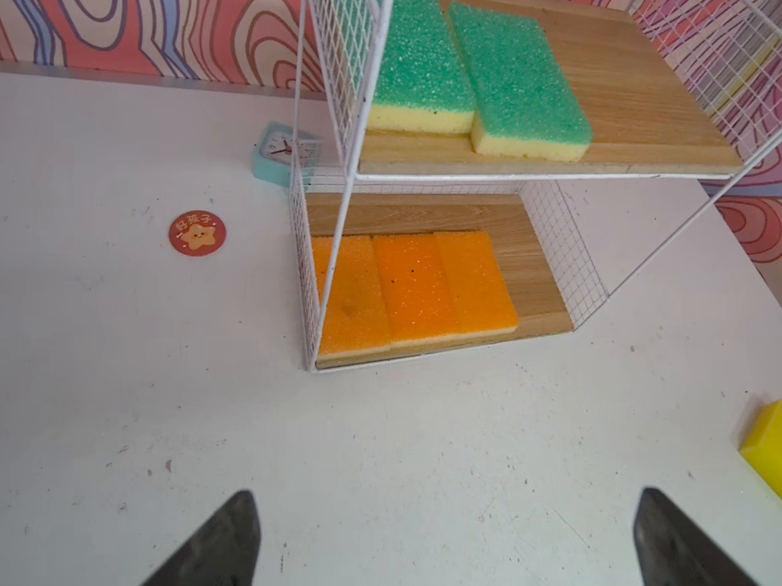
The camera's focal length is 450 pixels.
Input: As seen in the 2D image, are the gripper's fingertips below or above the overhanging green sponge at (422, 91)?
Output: below
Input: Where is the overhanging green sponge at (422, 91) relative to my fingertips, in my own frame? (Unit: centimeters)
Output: left: 0.9 cm, up: 5.5 cm and forward: 19.0 cm
